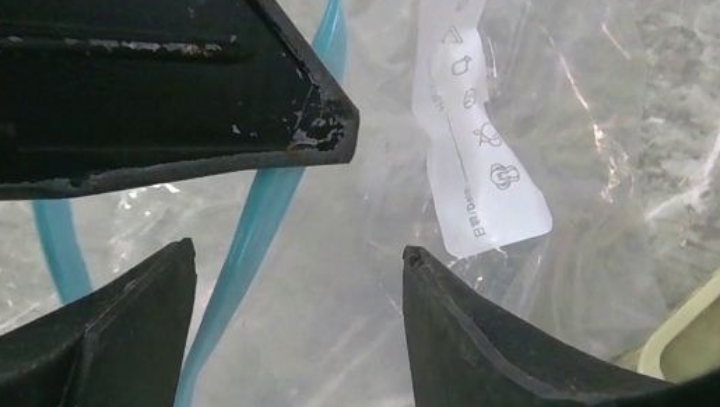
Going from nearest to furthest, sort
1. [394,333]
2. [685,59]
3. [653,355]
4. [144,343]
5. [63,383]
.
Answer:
[63,383] → [144,343] → [653,355] → [394,333] → [685,59]

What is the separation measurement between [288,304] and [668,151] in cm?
22.0

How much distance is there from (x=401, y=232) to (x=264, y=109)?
21.4 centimetres

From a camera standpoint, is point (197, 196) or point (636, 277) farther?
point (197, 196)

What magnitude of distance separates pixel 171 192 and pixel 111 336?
266 millimetres

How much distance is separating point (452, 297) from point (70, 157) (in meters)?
0.071

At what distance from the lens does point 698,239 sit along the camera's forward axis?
32.0 centimetres

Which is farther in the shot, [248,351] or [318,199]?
[318,199]

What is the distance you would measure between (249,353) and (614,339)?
0.181m

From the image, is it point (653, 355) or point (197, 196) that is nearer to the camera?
point (653, 355)

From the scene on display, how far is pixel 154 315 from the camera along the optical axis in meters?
0.113

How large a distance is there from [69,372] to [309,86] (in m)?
0.074

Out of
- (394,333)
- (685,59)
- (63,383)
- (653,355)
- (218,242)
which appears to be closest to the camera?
(63,383)

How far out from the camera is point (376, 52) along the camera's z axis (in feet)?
1.215

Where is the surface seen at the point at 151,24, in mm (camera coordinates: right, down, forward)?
(-37, -32, 104)

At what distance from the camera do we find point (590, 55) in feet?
1.183

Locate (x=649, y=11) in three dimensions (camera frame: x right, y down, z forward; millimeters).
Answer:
(172, -114, 368)

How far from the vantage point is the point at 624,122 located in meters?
0.344

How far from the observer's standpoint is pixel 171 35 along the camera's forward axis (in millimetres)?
106

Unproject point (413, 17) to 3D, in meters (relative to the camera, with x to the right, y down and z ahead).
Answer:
(0.033, -0.116, 0.377)

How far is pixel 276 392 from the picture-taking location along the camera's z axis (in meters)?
0.304

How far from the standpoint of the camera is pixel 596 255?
320 mm

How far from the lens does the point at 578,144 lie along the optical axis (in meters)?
0.342
